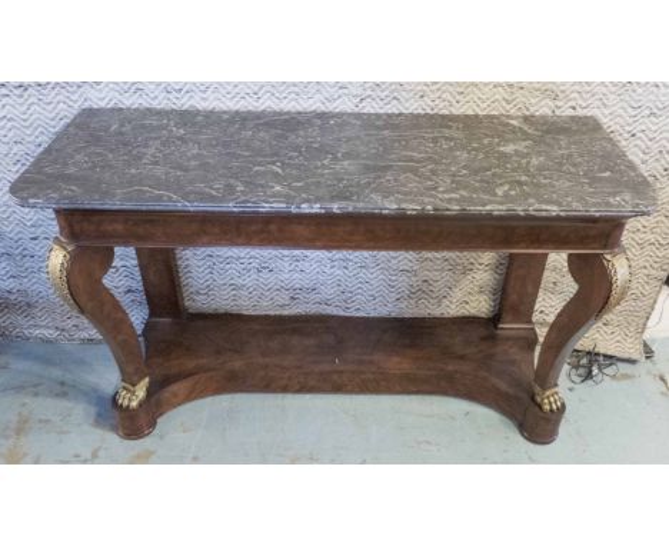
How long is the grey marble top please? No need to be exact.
1.5 m

